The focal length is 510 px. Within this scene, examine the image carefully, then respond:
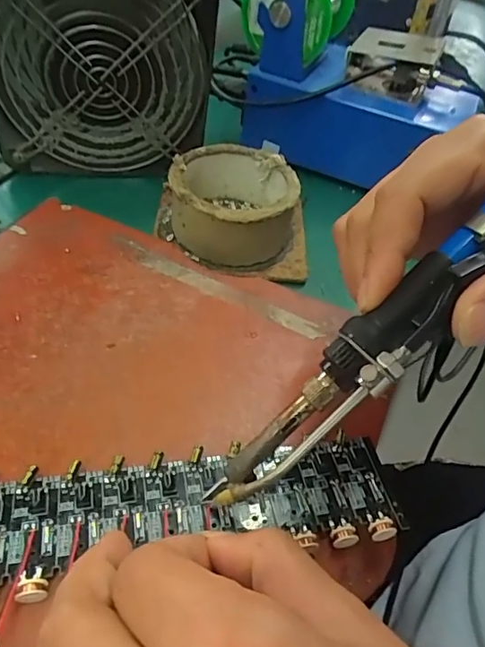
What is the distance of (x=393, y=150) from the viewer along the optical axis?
452 millimetres

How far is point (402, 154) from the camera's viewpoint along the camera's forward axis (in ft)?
1.49

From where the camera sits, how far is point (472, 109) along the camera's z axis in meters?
0.42

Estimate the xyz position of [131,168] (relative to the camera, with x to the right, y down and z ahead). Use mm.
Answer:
(-88, -122, 404)

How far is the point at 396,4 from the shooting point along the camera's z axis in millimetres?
572

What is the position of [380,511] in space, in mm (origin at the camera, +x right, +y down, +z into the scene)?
(55, 74, 200)

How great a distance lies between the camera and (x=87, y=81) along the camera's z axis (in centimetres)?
34.5

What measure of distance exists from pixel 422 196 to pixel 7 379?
18.7 centimetres

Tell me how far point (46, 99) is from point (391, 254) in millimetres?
281

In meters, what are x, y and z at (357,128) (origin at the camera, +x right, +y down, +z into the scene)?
(0.096, -0.163, 0.430)

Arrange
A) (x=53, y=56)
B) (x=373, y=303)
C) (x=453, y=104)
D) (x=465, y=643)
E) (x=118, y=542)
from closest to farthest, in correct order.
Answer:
(x=118, y=542), (x=373, y=303), (x=465, y=643), (x=53, y=56), (x=453, y=104)

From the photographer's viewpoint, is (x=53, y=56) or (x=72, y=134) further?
(x=72, y=134)

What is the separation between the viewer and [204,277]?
0.944 ft

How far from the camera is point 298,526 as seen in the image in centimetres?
19.4

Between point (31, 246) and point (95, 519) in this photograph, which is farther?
point (31, 246)

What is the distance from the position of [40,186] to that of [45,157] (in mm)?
28

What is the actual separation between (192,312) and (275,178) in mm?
153

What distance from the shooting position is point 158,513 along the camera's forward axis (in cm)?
18.9

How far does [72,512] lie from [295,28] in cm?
36.8

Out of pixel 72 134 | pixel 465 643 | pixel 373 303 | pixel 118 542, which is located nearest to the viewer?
pixel 118 542

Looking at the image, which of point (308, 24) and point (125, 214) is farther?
point (125, 214)

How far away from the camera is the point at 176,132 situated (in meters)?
0.38

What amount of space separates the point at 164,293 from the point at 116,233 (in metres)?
0.06
